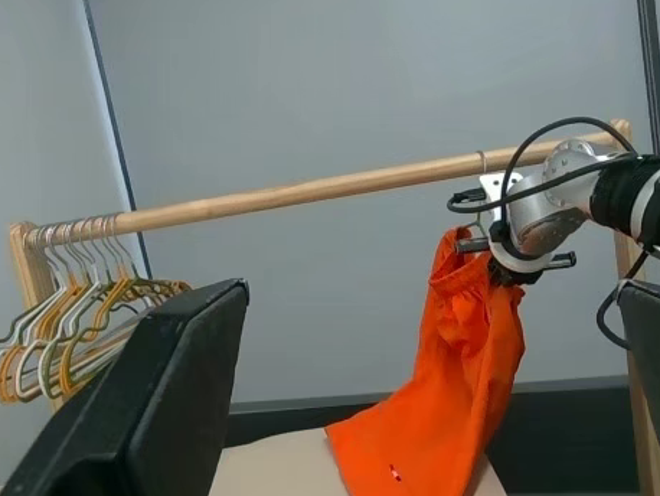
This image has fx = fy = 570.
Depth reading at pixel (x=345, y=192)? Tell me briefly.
The camera is separated from pixel (x=345, y=192) by 69.2 centimetres.

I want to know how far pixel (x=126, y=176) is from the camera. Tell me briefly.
Along the camera's viewing axis, pixel (x=126, y=176) is 157.2 centimetres out.

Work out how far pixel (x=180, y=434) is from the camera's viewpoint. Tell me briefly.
Pixel (x=180, y=434) has a depth from the camera of 7.3 centimetres.

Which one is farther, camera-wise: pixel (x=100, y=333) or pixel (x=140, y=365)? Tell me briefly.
Of pixel (x=100, y=333) and pixel (x=140, y=365), the one farther from the camera is pixel (x=100, y=333).

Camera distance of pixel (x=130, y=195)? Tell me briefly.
In this image, the depth of pixel (x=130, y=195) is roughly 156.5 centimetres.

